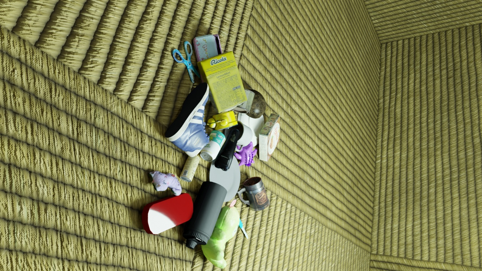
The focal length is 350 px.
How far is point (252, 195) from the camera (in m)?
1.276
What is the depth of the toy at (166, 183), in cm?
97.1
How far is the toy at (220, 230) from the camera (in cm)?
112.0
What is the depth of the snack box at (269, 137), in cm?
142.3
